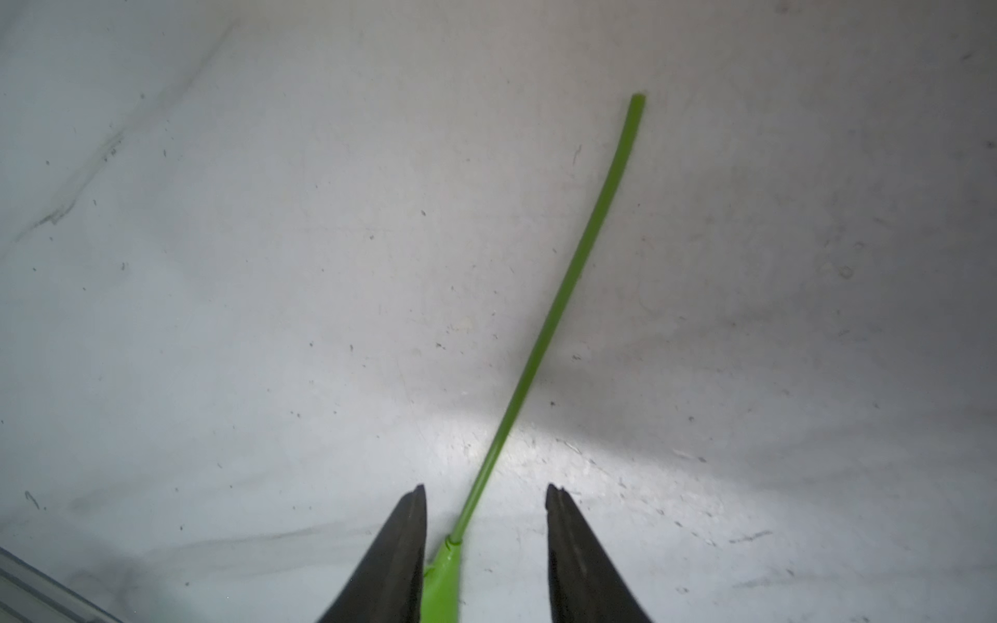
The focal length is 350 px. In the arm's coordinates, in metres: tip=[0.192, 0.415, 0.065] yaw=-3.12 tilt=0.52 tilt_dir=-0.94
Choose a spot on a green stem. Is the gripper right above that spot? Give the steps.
Green stem: at (614, 176)
Going straight down, the gripper lands at: (525, 438)
Gap right in the picture ≈ 0.033 m
Gap up in the picture ≈ 0.095 m
Picture right, in the arm's axes = (cos(yaw), sin(yaw)) = (cos(-3.12), sin(-3.12)) = (-1.000, -0.022)
Picture up, in the arm's axes = (-sin(yaw), cos(yaw)) = (0.022, -1.000)
Move = gap right × picture right + gap up × picture up = 0.033 × (-1.000, -0.022) + 0.095 × (0.022, -1.000) = (-0.031, -0.096) m
New position = tip + move = (0.192, 0.415) + (-0.031, -0.096) = (0.161, 0.319) m
Distance to move = √((-0.031)² + (-0.096)²) = 0.101 m
Lined up (within 0.02 m)? 0.101 ≥ 0.02, so no
